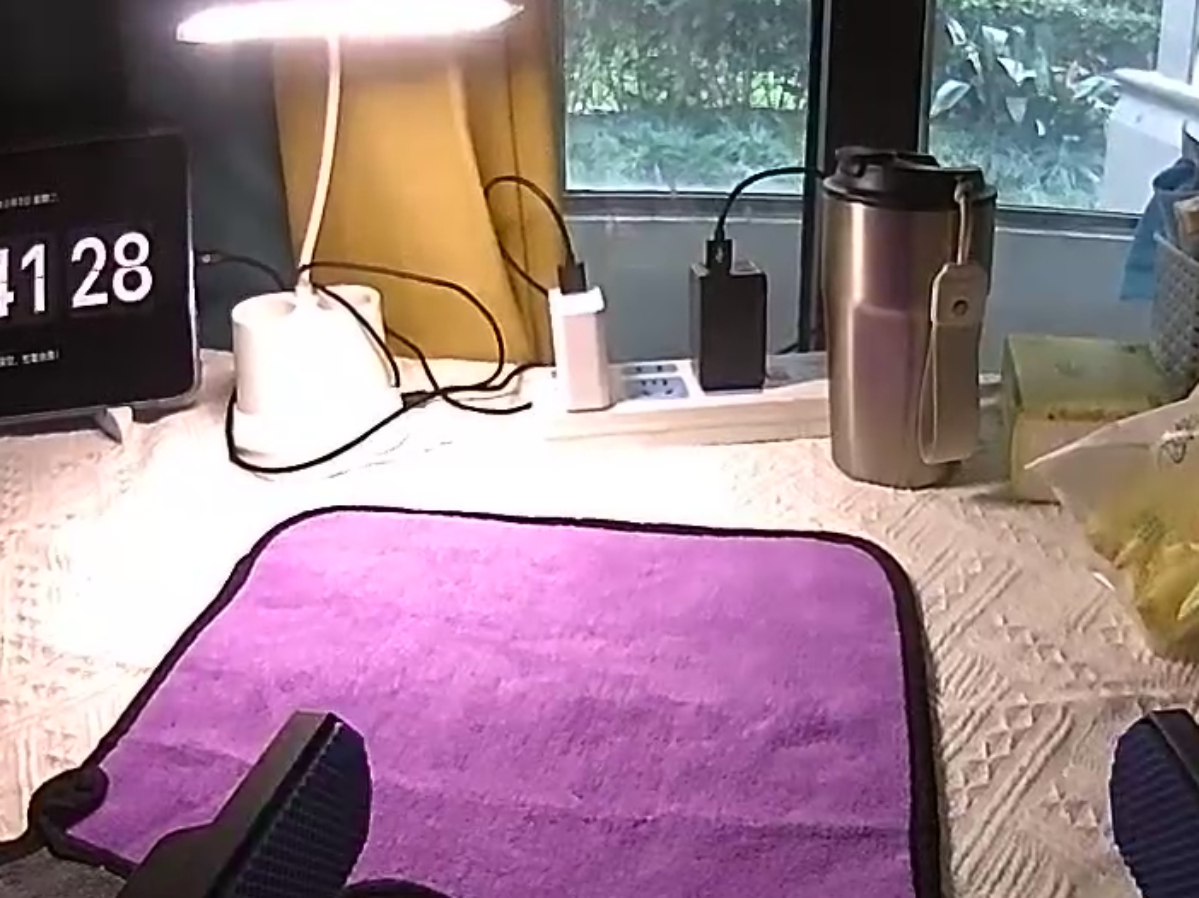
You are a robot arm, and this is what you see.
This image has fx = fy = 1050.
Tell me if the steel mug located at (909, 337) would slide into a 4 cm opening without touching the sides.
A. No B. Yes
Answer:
A. No
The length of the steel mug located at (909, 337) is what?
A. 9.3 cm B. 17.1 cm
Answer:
B. 17.1 cm
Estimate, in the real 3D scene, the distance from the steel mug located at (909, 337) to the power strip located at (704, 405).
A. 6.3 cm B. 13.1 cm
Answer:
B. 13.1 cm
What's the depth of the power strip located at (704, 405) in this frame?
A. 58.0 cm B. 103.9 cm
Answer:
A. 58.0 cm
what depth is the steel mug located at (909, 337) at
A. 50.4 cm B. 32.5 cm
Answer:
A. 50.4 cm
